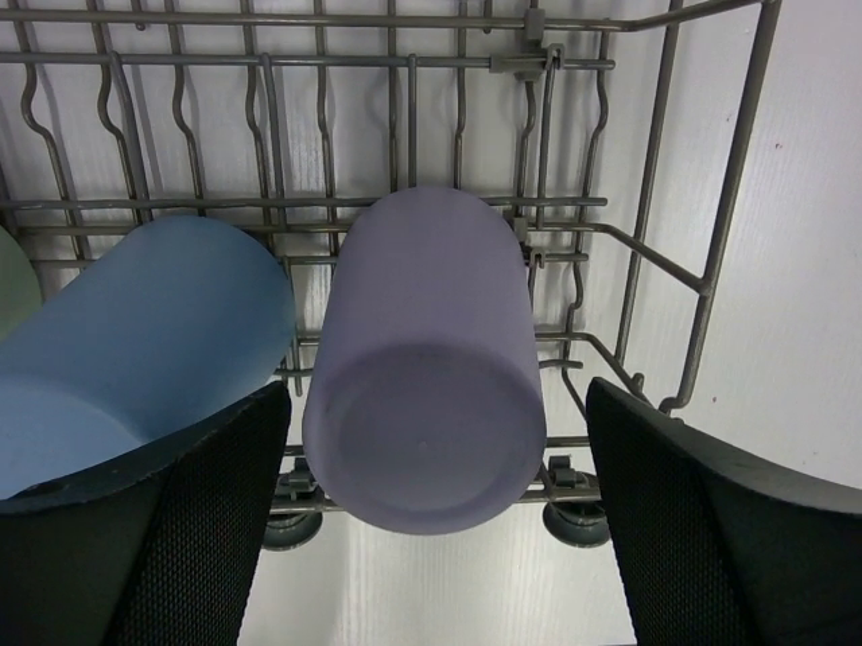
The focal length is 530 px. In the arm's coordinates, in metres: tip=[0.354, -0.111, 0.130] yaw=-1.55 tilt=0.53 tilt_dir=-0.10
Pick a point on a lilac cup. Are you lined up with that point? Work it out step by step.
Lilac cup: at (431, 390)
Going straight down, the gripper lands at: (432, 391)
Gap right in the picture: about -0.002 m
Gap up in the picture: about 0.013 m
Picture right, in the arm's axes = (cos(yaw), sin(yaw)) = (cos(-1.55), sin(-1.55)) = (0.021, -1.000)
Picture up, in the arm's axes = (-sin(yaw), cos(yaw)) = (1.000, 0.021)
Move = gap right * picture right + gap up * picture up = -0.002 * (0.021, -1.000) + 0.013 * (1.000, 0.021) = (0.013, 0.002) m
New position = tip + move = (0.354, -0.111) + (0.013, 0.002) = (0.367, -0.109) m
Length of the move = sqrt(0.013^2 + 0.002^2) = 0.013 m
Lined up (within 0.02 m)? 0.013 < 0.02, so yes
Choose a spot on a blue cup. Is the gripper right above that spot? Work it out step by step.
Blue cup: at (135, 337)
Going straight down, the gripper lands at: (432, 391)
Gap right in the picture: about -0.081 m
Gap up in the picture: about 0.018 m
Picture right, in the arm's axes = (cos(yaw), sin(yaw)) = (cos(-1.55), sin(-1.55)) = (0.021, -1.000)
Picture up, in the arm's axes = (-sin(yaw), cos(yaw)) = (1.000, 0.021)
Move = gap right * picture right + gap up * picture up = -0.081 * (0.021, -1.000) + 0.018 * (1.000, 0.021) = (0.016, 0.081) m
New position = tip + move = (0.354, -0.111) + (0.016, 0.081) = (0.370, -0.030) m
Length of the move = sqrt(0.016^2 + 0.081^2) = 0.083 m
Lined up (within 0.02 m)? 0.083 >= 0.02, so no
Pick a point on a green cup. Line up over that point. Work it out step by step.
Green cup: at (11, 283)
Going straight down, the gripper lands at: (432, 391)
Gap right in the picture: about -0.172 m
Gap up in the picture: about 0.012 m
Picture right, in the arm's axes = (cos(yaw), sin(yaw)) = (cos(-1.55), sin(-1.55)) = (0.021, -1.000)
Picture up, in the arm's axes = (-sin(yaw), cos(yaw)) = (1.000, 0.021)
Move = gap right * picture right + gap up * picture up = -0.172 * (0.021, -1.000) + 0.012 * (1.000, 0.021) = (0.008, 0.172) m
New position = tip + move = (0.354, -0.111) + (0.008, 0.172) = (0.362, 0.061) m
Length of the move = sqrt(0.008^2 + 0.172^2) = 0.172 m
Lined up before moving (within 0.02 m)? 0.172 >= 0.02, so no
